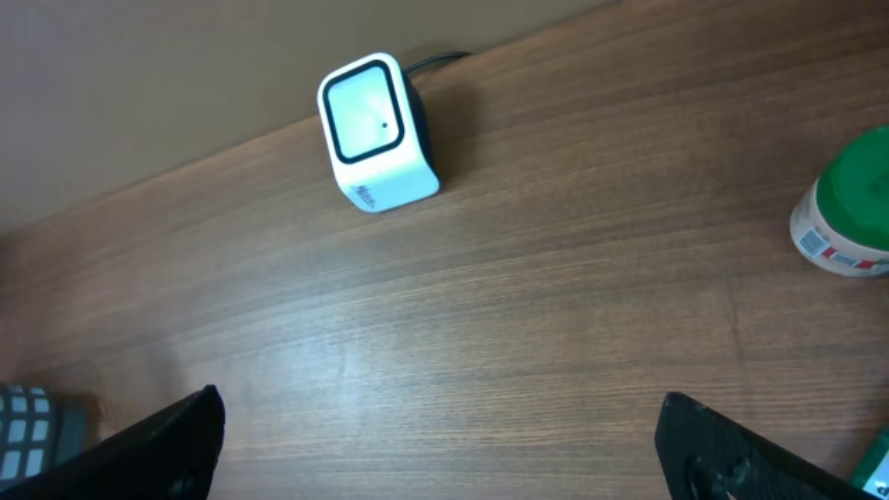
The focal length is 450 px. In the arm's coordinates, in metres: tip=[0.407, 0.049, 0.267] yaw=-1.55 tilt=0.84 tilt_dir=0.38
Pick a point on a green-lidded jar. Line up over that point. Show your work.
Green-lidded jar: pixel (841, 213)
Spot straight below the gripper: (577, 411)
Gap right in the picture ≈ 0.157 m
Gap up in the picture ≈ 0.102 m
Picture right, in the arm's axes = (cos(yaw), sin(yaw)) = (cos(-1.55), sin(-1.55)) = (0.021, -1.000)
Picture up, in the arm's axes = (-sin(yaw), cos(yaw)) = (1.000, 0.021)
Move = gap right × picture right + gap up × picture up = 0.157 × (0.021, -1.000) + 0.102 × (1.000, 0.021) = (0.105, -0.155) m
Target = tip + move = (0.407, 0.049) + (0.105, -0.155) = (0.512, -0.106) m
Distance to move = √(0.105² + (-0.155)²) = 0.187 m
Lined up already (within 0.02 m)? 0.187 ≥ 0.02, so no
